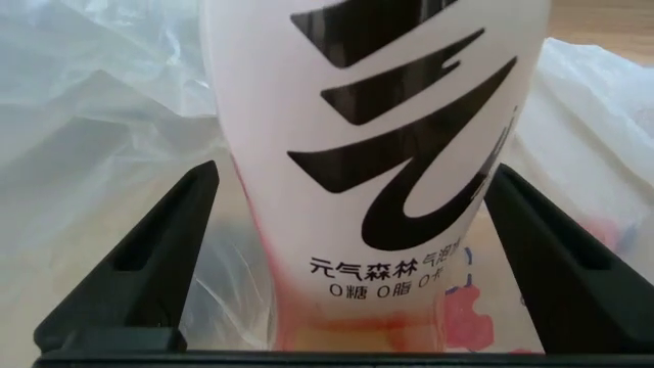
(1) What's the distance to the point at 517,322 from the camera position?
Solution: 6.0 inches
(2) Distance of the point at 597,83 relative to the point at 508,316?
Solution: 9.0 inches
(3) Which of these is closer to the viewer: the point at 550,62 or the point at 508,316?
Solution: The point at 508,316
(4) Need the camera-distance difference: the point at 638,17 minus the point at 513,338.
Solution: 4.0 inches
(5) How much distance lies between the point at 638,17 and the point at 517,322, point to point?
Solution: 10.3 inches
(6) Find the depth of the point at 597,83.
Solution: 10.6 inches
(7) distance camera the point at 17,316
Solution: 7.4 inches
